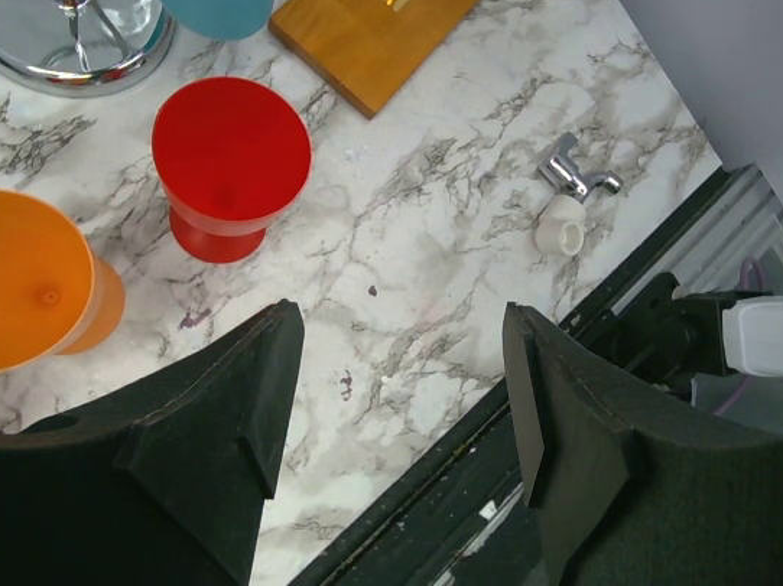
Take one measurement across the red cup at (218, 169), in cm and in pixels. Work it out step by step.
Real size ≈ 8.1 cm
Edge pixels: (164, 184), (309, 146)
Apparent size = √((309 - 164)² + (184 - 146)²) = 150 px
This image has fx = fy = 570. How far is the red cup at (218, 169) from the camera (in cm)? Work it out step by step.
Depth = focal length · real size / apparent size = 570 · 8.1 / 150 = 30.8 cm
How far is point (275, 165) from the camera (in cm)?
32.4
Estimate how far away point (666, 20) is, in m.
0.672
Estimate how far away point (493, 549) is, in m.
0.500
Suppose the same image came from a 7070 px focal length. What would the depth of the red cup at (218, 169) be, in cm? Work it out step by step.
Depth = focal length · real size / apparent size = 7070 · 8.1 / 150 = 381.8 cm
